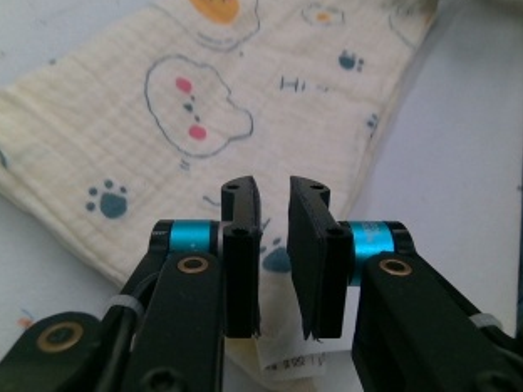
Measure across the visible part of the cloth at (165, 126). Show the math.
Physical span ≈ 14.7 cm
Opposite edges: (18, 80), (359, 187)
Span in pixels = √((359 − 18)² + (187 − 80)²) = 357 px
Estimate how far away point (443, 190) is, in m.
0.176
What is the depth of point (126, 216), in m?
0.129
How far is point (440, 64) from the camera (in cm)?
24.3
